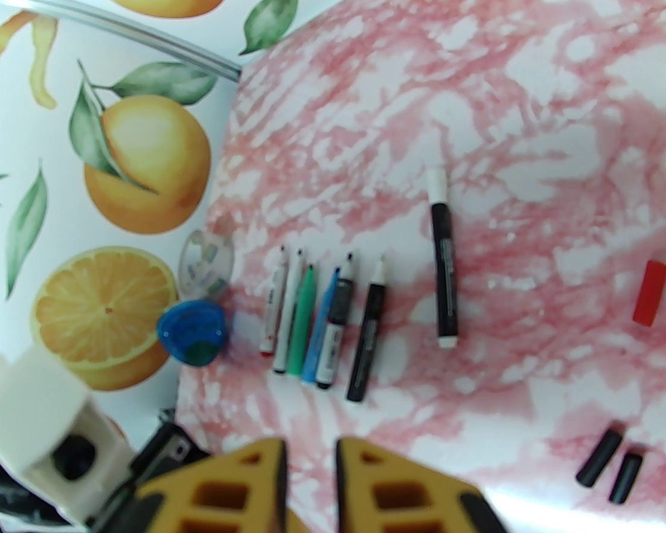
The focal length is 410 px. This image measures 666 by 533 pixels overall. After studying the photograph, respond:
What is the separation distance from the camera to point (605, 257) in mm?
213

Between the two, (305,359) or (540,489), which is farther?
(305,359)

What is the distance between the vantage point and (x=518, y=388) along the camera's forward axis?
0.244 metres

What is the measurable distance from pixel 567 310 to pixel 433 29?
31.0 centimetres

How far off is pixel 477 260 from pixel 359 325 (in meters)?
0.130

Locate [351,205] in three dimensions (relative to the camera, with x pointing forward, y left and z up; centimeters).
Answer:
(40.7, -1.9, 6.2)

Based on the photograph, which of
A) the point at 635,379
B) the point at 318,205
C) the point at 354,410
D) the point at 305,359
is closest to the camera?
the point at 635,379

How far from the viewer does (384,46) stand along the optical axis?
41.5 centimetres

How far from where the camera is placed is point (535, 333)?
9.60 inches

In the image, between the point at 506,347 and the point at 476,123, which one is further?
the point at 476,123

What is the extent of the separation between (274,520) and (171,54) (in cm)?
85.4

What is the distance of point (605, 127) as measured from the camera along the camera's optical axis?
0.720 feet

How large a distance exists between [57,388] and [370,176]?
1.143ft

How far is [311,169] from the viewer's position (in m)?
0.474

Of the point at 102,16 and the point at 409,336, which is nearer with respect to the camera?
the point at 409,336

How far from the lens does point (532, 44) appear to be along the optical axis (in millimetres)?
271

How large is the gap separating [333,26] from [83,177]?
0.501 meters

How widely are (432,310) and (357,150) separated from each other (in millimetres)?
197

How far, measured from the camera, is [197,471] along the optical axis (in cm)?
6.9

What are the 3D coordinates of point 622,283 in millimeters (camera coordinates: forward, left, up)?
(202, -183, -11)

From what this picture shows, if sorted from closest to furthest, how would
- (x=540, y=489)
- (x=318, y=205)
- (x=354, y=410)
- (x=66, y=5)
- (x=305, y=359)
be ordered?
(x=540, y=489), (x=354, y=410), (x=305, y=359), (x=318, y=205), (x=66, y=5)

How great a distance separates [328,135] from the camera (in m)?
0.460

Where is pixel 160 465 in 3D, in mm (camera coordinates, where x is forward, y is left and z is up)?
(159, 79, -94)
